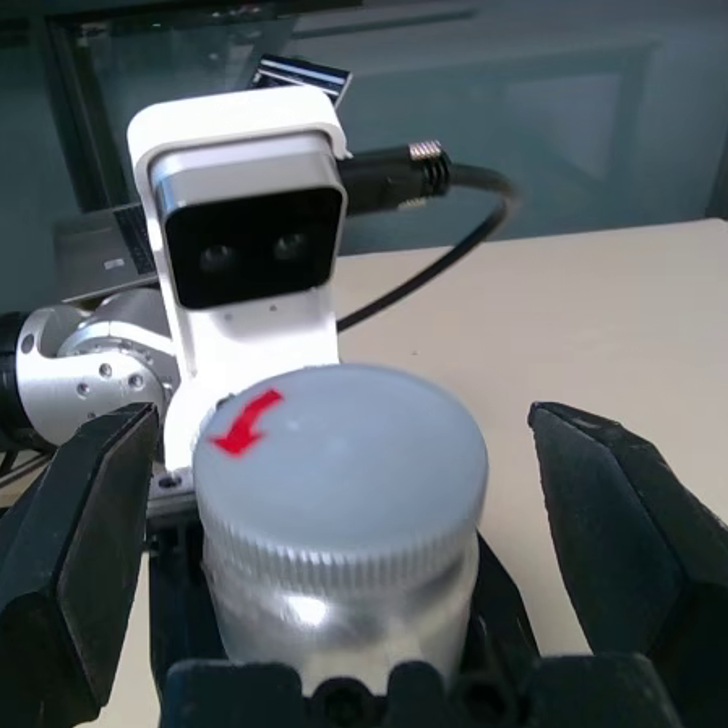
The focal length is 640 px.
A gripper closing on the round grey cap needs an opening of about 51mm.
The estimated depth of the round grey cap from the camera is 109mm.
